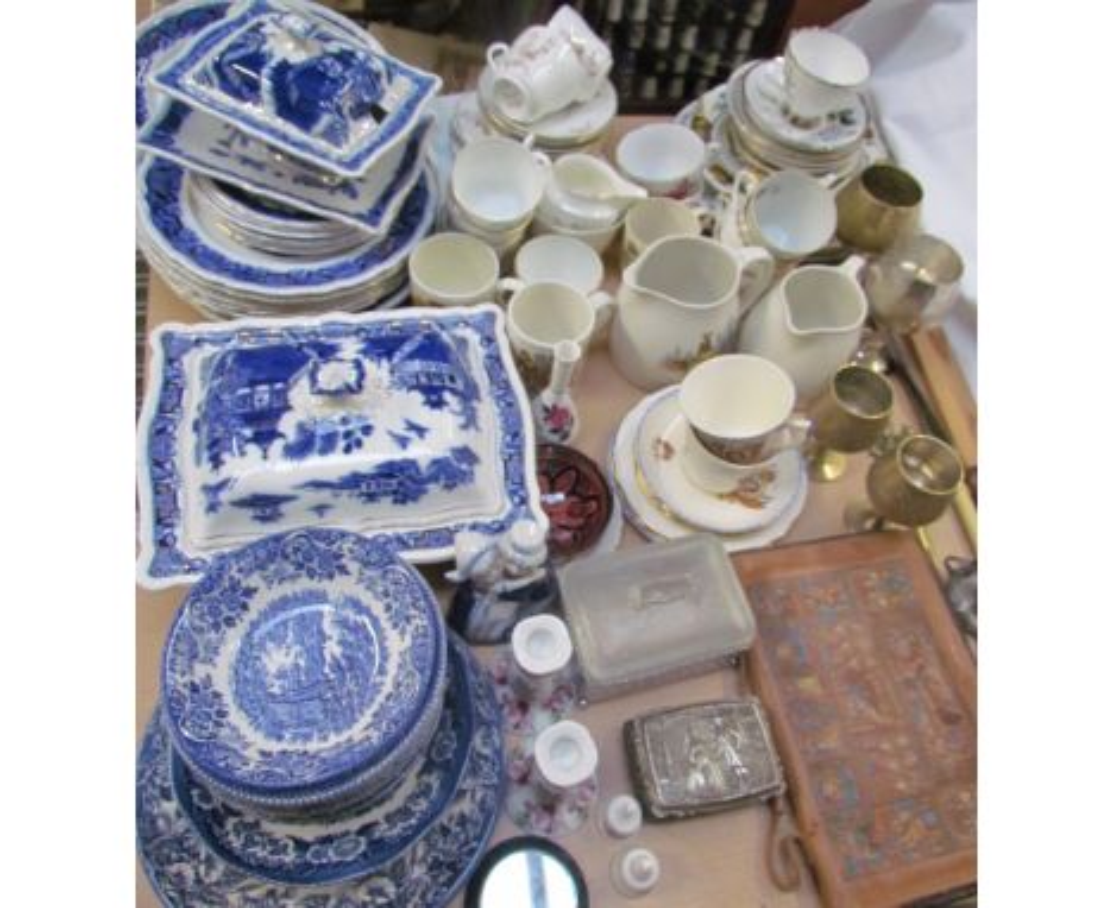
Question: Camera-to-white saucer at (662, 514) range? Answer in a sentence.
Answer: From the lens, the white saucer at (662, 514) is about 40.3 inches away.

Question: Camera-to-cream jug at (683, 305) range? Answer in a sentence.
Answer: From the lens, the cream jug at (683, 305) is about 40.5 inches away.

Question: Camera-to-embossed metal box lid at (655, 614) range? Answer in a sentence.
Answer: From the lens, the embossed metal box lid at (655, 614) is about 38.0 inches away.

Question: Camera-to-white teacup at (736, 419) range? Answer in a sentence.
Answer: From the lens, the white teacup at (736, 419) is about 41.5 inches away.

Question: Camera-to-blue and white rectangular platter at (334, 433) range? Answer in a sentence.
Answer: From the lens, the blue and white rectangular platter at (334, 433) is about 37.0 inches away.

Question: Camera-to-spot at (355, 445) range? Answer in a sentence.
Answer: From the lens, the spot at (355, 445) is about 37.0 inches away.

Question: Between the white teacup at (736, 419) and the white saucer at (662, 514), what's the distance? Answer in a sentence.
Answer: The estimated distance from the white saucer at (662, 514) to the white teacup at (736, 419) is 3.7 inches.

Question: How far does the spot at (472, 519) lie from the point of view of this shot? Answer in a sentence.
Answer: The image puts the spot at (472, 519) at a depth of 37.7 inches.

